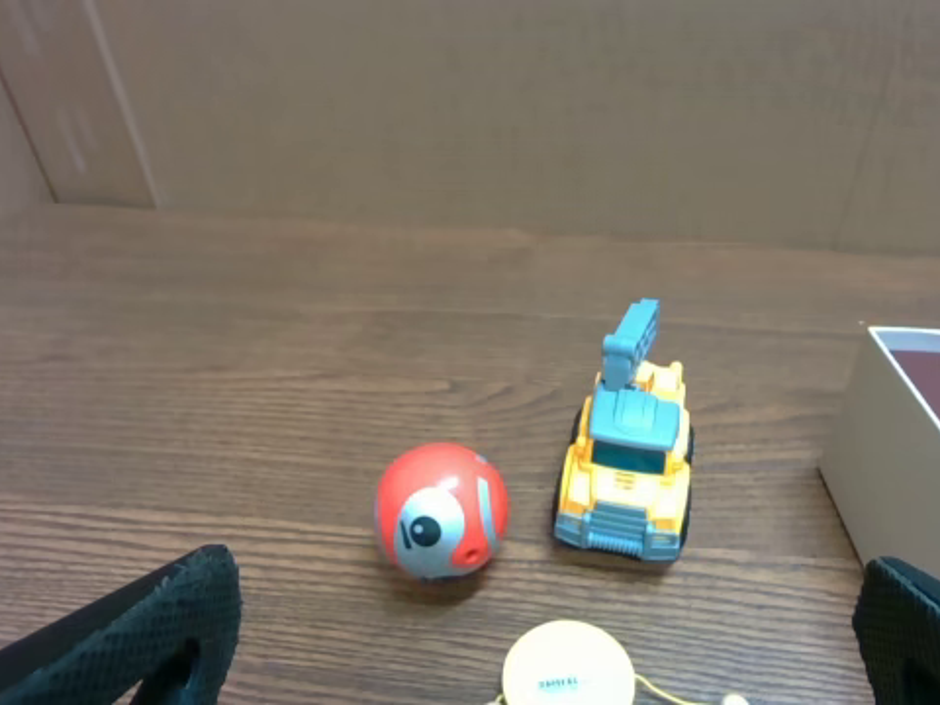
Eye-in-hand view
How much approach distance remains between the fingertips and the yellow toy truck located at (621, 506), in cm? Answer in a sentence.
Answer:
Projected onto the approach axis, the distance from the fingertips to the yellow toy truck located at (621, 506) comes to 15 centimeters.
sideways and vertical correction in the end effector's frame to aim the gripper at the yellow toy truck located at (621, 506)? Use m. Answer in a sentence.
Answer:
To center the yellow toy truck located at (621, 506) on the tool axis, the gripper moves 0.03 meters right and 0.11 meters down.
